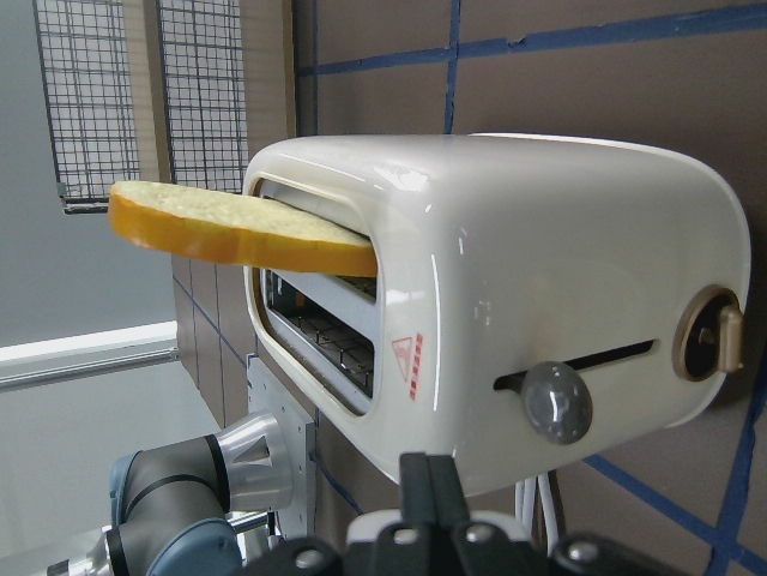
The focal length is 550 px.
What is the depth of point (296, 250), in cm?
19.9
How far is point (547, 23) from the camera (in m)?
0.322
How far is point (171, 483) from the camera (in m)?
0.699
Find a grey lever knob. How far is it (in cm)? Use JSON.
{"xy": [555, 393], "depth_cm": 16.1}
